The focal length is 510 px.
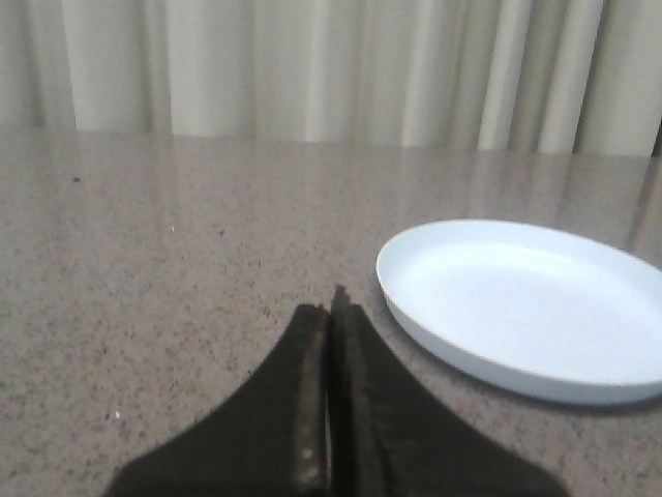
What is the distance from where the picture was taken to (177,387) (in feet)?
0.760

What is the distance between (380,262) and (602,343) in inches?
5.18

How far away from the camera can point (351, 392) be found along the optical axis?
0.083m

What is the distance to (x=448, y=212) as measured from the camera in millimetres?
471

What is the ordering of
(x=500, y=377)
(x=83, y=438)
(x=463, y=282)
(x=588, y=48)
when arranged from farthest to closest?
(x=588, y=48)
(x=463, y=282)
(x=500, y=377)
(x=83, y=438)

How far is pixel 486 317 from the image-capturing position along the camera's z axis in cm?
30.3

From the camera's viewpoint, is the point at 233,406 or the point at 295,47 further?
the point at 295,47

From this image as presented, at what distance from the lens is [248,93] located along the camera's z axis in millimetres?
684

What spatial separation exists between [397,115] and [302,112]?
0.428 ft

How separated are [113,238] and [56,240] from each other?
3.8 cm

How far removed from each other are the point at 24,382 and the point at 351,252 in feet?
0.720

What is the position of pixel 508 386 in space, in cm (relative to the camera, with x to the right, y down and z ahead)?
(8.3, 7.6, 24.1)

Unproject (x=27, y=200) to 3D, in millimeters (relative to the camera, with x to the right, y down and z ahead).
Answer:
(-262, -22, 439)

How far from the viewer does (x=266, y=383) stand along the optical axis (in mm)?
81

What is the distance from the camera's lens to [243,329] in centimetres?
27.7

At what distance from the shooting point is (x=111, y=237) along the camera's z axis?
1.237 feet

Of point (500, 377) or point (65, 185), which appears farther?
point (65, 185)

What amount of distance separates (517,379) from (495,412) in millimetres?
18

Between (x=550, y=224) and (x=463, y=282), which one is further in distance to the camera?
(x=550, y=224)

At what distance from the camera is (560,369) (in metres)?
0.260

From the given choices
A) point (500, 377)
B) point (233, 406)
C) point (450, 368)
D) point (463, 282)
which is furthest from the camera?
point (463, 282)

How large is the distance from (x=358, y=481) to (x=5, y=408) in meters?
0.205

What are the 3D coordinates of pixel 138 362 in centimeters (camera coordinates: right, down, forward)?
(-9.3, 6.6, 24.6)
